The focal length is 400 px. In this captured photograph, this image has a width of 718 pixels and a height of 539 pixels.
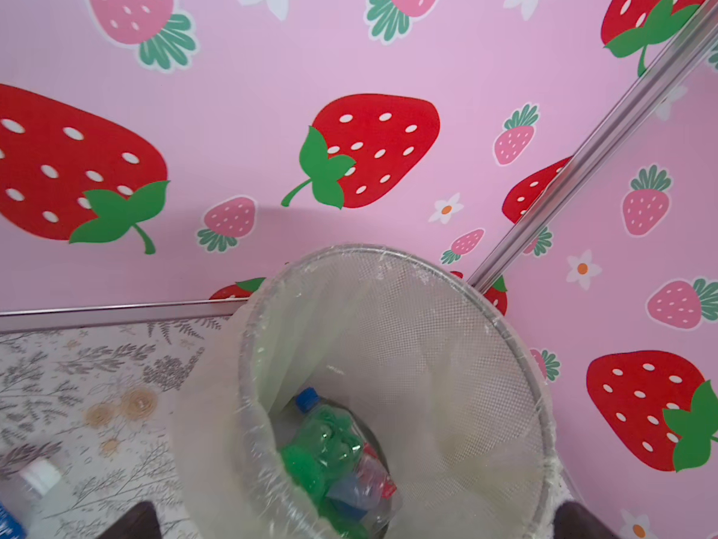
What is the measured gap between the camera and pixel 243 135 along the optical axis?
0.455 metres

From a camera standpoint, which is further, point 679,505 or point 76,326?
point 679,505

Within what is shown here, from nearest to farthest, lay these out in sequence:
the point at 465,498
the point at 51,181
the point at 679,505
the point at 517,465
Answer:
the point at 517,465 → the point at 465,498 → the point at 51,181 → the point at 679,505

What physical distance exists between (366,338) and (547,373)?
468mm

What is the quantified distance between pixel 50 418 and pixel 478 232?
2.269 ft

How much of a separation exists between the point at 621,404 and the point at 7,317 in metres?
0.886

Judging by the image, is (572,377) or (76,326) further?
(572,377)

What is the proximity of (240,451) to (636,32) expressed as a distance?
2.117ft

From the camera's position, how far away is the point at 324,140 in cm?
49.7

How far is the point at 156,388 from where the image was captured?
50.8cm

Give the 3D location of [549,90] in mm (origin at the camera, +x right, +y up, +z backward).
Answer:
(258, 224, -559)

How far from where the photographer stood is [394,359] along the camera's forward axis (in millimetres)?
482

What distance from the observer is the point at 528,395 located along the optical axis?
0.358 m

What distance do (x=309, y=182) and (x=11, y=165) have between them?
0.989 ft

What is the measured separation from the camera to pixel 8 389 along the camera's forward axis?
17.67 inches

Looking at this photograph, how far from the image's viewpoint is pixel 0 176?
39.7 cm

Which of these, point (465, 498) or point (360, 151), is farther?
point (360, 151)

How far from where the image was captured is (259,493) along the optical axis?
0.228 metres

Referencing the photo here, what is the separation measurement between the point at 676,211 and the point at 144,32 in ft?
2.236

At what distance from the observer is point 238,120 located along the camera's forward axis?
44.1 centimetres

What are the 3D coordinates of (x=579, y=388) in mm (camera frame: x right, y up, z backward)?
(392, -200, -704)

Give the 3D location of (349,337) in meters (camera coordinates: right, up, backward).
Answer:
(-0.012, -0.077, -0.475)

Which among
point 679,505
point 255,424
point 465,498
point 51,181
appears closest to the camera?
point 255,424
